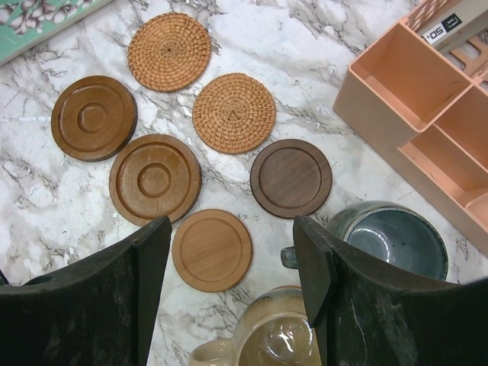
1. Is the dark grey-teal ceramic mug positioned less than 400 millimeters from the arm's fingertips? (yes/no)
yes
